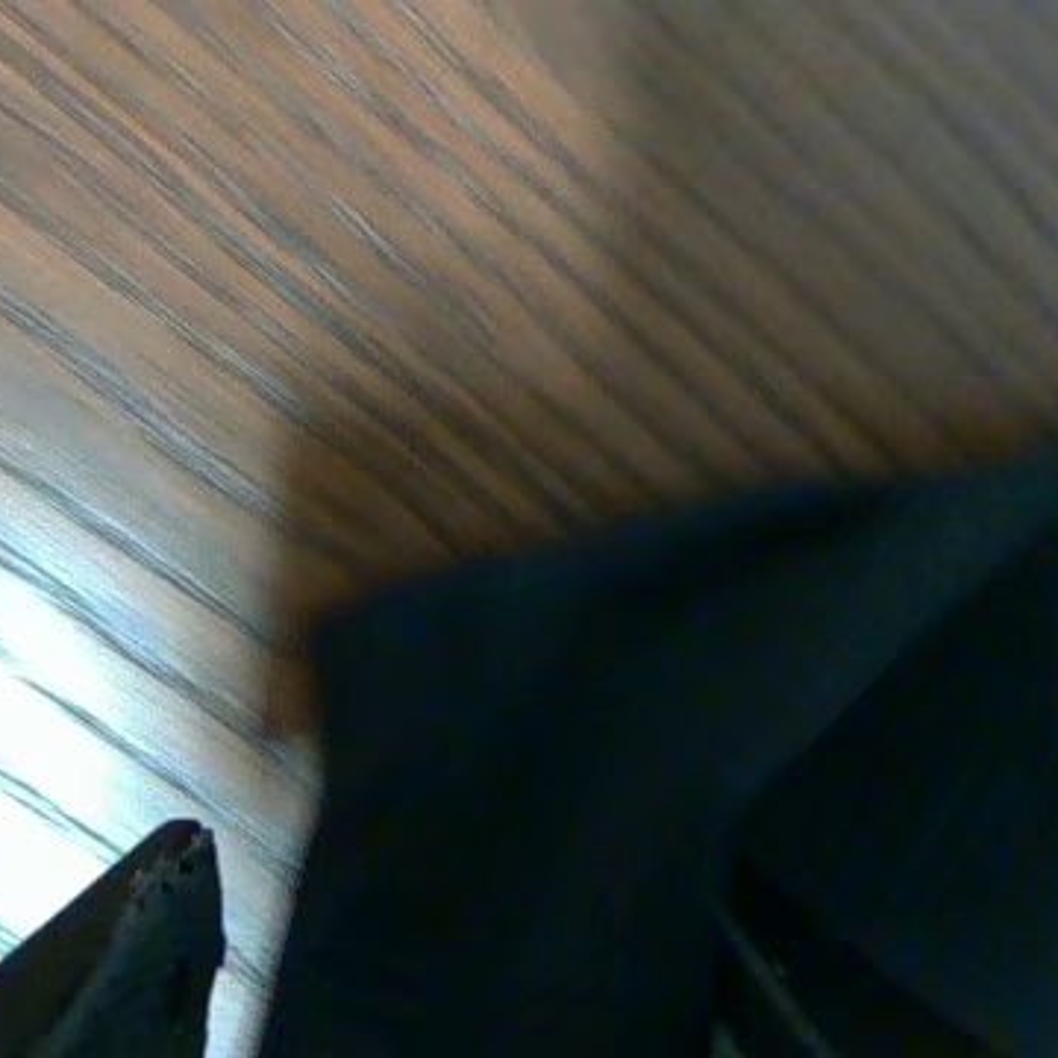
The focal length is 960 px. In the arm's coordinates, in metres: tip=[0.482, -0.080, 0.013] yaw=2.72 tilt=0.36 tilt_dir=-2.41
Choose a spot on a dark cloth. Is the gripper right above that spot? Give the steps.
Dark cloth: pixel (965, 695)
Spot straight below the gripper: (403, 795)
Gap right in the image ~ 0.072 m
Gap up in the image ~ 0.009 m
Image right, in the arm's axes = (cos(yaw), sin(yaw)) = (cos(2.72), sin(2.72)) = (-0.912, 0.409)
Image up, in the arm's axes = (-sin(yaw), cos(yaw)) = (-0.409, -0.912)
Move = gap right * image right + gap up * image up = 0.072 * (-0.912, 0.409) + 0.009 * (-0.409, -0.912) = (-0.069, 0.021) m
Goal = tip + move = (0.482, -0.080) + (-0.069, 0.021) = (0.413, -0.059) m
Length of the move = sqrt((-0.069)**2 + 0.021**2) = 0.072 m
Lined up (within 0.02 m)? 0.072 >= 0.02, so no
